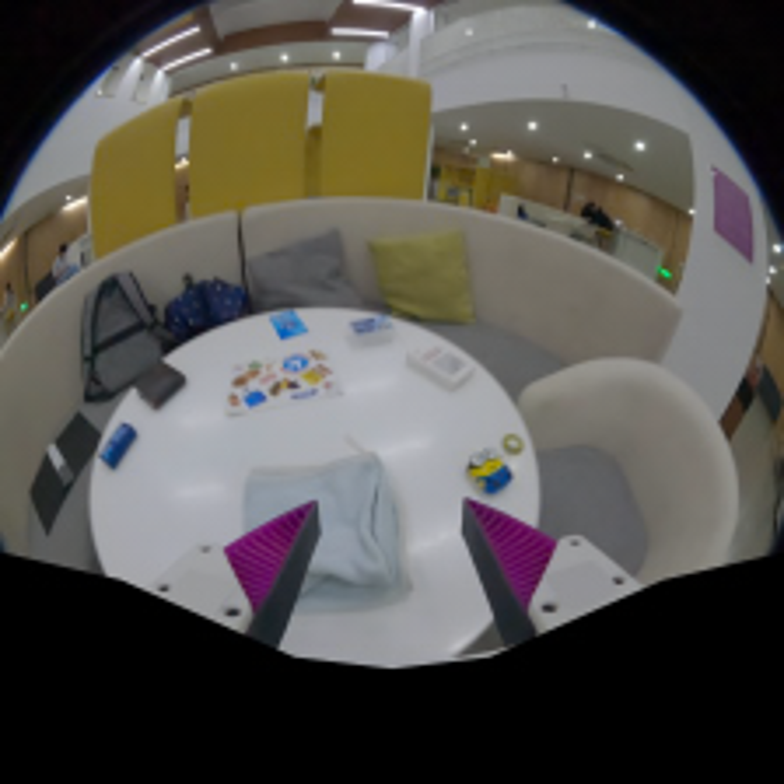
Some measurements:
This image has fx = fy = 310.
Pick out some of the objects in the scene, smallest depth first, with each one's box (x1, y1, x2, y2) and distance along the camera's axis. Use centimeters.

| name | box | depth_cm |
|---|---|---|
| light blue cloth | [245, 455, 410, 609] | 27.1 |
| blue yellow package | [466, 448, 511, 494] | 40.2 |
| green tape roll | [504, 434, 525, 455] | 47.2 |
| black wallet | [136, 360, 186, 410] | 49.8 |
| sticker sheet | [228, 350, 343, 416] | 56.5 |
| white box | [406, 346, 472, 388] | 58.2 |
| blue card | [270, 312, 308, 340] | 70.7 |
| gray pillow | [248, 231, 364, 312] | 112.7 |
| yellow green pillow | [368, 231, 476, 322] | 119.7 |

